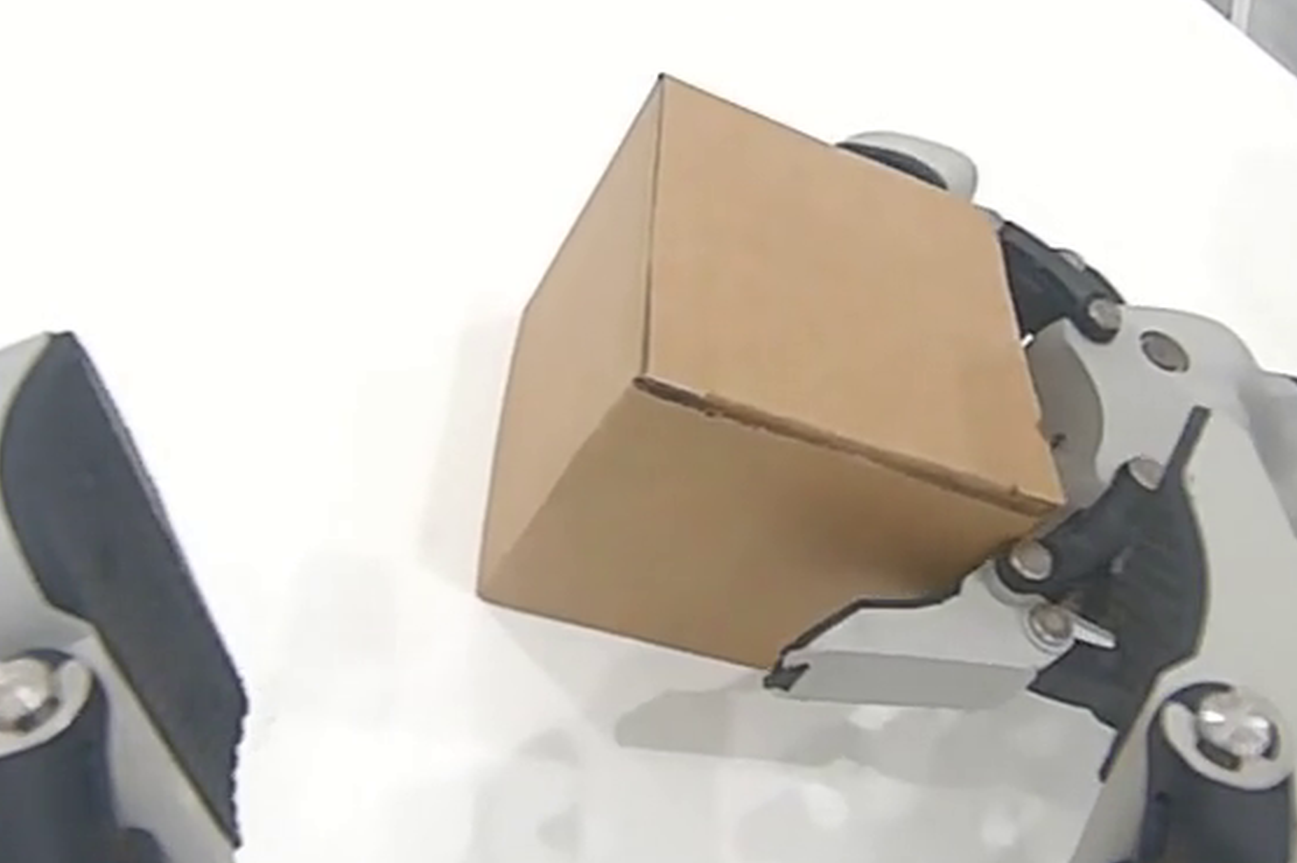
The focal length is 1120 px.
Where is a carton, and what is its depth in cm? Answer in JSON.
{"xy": [759, 376], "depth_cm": 18.4}
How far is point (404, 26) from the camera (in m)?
0.33
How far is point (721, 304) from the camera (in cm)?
18.9
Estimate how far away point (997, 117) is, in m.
0.44
